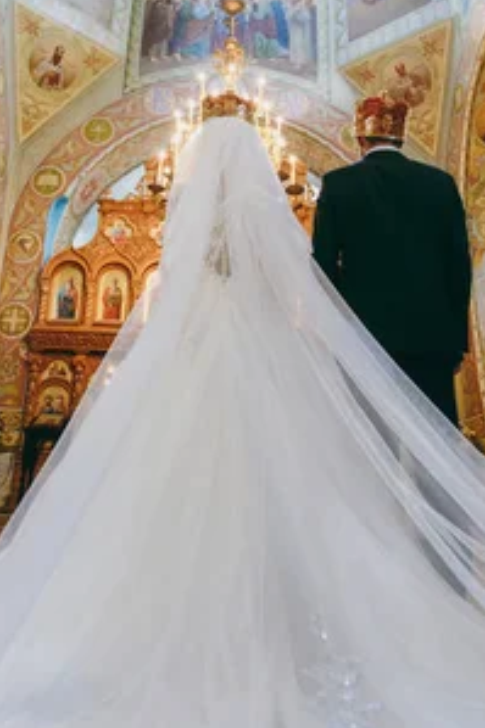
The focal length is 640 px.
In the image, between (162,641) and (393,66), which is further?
(393,66)

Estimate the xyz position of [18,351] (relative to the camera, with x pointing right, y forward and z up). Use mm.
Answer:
(-3085, 8910, 236)

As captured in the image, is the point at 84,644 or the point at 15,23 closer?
the point at 84,644

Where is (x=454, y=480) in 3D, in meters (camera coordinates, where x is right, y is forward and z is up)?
(0.54, 1.74, -0.28)

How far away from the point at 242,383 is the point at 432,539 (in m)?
0.60

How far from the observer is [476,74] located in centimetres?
780

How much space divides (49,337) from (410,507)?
7.64 m

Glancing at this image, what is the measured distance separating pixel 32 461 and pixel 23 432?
0.43m

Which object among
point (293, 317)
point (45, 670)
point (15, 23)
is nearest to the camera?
point (45, 670)

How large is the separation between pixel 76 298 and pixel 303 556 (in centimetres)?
792

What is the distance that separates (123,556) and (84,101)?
929cm

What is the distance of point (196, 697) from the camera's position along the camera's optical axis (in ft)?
4.75

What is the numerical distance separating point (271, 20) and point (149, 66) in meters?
2.24

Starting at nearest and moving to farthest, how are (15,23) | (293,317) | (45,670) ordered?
(45,670) < (293,317) < (15,23)

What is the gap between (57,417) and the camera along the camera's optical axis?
8526 mm

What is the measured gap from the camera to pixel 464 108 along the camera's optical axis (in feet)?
26.9

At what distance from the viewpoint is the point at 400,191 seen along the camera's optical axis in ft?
8.10

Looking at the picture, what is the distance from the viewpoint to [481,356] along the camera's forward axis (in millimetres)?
8601

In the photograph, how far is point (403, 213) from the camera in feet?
8.08

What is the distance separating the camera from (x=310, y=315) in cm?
199

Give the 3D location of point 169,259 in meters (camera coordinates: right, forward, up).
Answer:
(-0.25, 2.17, 0.37)

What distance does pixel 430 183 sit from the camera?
2504 mm

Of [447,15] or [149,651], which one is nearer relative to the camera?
[149,651]
